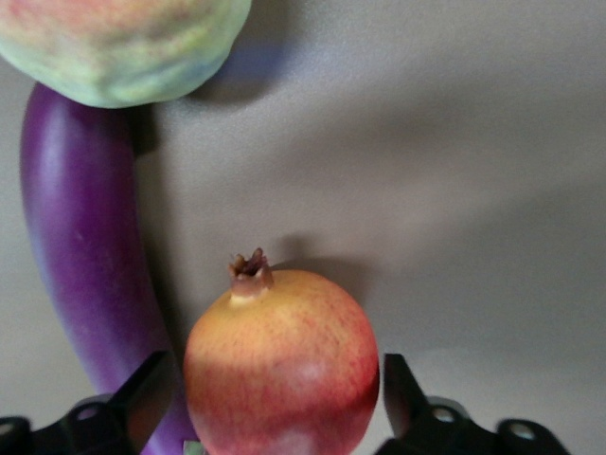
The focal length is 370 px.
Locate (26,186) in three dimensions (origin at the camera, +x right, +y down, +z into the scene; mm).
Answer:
(-101, -16, 132)

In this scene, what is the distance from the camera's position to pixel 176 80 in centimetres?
10.3

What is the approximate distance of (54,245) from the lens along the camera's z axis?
13.6 centimetres

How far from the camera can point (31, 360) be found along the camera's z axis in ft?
0.712

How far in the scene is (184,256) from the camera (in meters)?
0.175

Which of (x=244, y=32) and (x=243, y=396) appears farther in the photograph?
(x=244, y=32)

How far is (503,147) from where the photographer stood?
138 mm

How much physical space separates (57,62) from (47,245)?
0.254 feet

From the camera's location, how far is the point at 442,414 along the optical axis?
0.104 meters

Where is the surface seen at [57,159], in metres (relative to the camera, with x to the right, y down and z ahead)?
(-0.087, -0.024, 0.128)

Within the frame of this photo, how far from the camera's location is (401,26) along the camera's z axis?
12.8 centimetres

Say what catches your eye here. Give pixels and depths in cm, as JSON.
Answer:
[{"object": "peach", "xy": [122, 43], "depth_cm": 8.5}, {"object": "eggplant", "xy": [84, 255], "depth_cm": 14.0}]

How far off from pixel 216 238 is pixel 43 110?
8.0 centimetres

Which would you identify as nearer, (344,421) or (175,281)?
(344,421)

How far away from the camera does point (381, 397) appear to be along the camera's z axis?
18.9cm

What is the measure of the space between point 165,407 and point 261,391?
0.189 feet

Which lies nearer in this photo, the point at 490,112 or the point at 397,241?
the point at 490,112

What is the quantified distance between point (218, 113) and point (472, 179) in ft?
0.345
